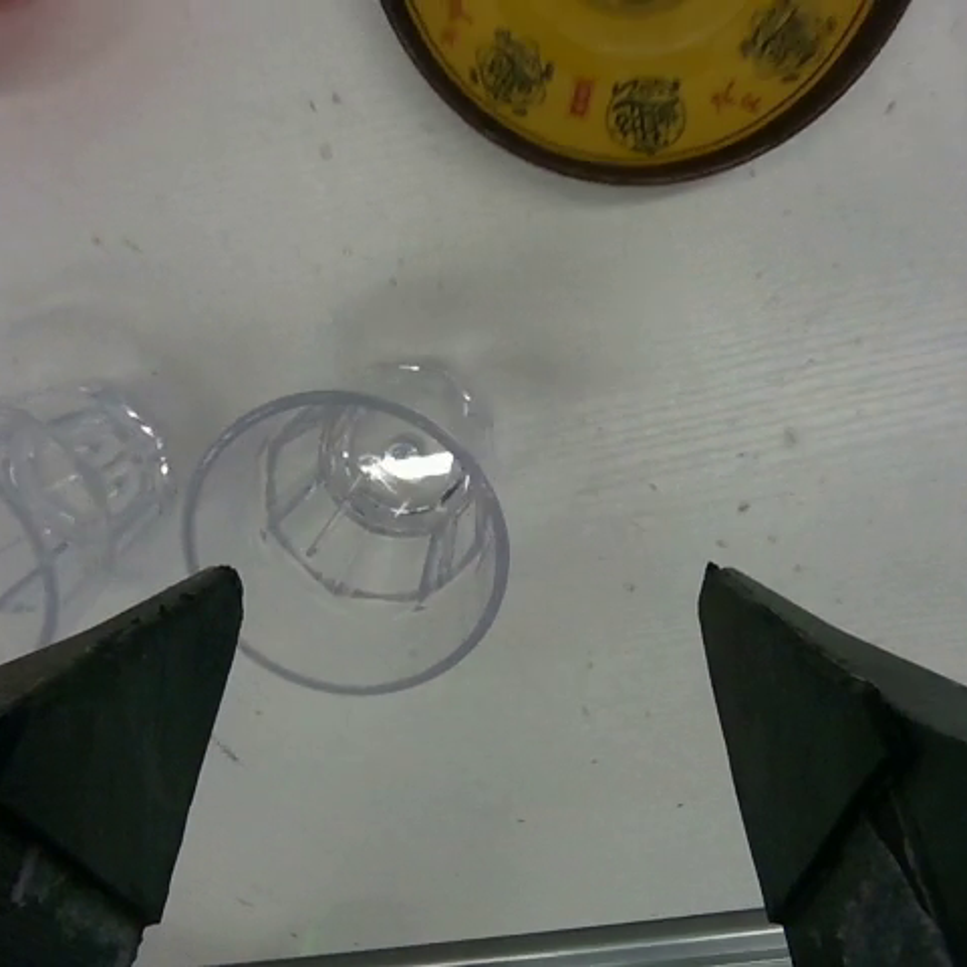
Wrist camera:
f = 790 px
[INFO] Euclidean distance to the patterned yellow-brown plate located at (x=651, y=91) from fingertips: 16.5 centimeters
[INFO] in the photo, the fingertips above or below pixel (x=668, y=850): above
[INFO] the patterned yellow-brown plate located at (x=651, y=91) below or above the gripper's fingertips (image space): above
